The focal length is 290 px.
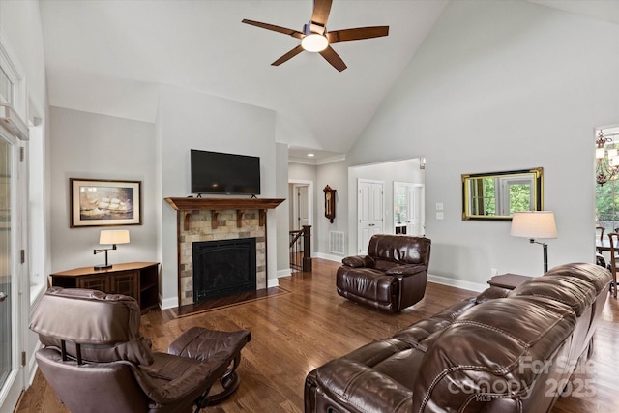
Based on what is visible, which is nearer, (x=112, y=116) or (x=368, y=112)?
(x=112, y=116)

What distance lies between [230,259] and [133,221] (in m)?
1.60

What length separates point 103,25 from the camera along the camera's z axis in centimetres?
337

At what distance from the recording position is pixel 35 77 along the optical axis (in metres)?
2.88

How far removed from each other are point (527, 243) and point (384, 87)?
3.81 m

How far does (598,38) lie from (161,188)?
6.11 metres

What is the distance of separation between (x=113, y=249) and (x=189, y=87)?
8.47 ft

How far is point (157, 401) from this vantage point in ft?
4.50

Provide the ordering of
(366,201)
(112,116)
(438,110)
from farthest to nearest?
(366,201), (438,110), (112,116)

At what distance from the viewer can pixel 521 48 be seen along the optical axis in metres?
4.34

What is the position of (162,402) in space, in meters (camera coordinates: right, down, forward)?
(-0.69, 0.93, 1.39)

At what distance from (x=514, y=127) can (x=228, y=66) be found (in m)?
4.37

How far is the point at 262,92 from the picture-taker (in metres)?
4.88

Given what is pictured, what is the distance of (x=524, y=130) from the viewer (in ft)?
14.3

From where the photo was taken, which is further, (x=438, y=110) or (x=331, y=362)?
(x=438, y=110)

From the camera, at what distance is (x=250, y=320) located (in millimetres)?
3688

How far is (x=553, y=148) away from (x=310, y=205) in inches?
212

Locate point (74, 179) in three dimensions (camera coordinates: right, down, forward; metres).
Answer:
(-3.30, -0.38, 4.13)

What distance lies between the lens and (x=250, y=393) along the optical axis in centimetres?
223

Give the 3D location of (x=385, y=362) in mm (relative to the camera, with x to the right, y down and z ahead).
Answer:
(438, 898, 1695)

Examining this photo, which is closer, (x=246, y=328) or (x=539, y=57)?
(x=246, y=328)

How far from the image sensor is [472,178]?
16.2 ft

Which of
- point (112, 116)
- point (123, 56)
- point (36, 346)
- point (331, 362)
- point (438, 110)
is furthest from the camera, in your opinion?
point (438, 110)
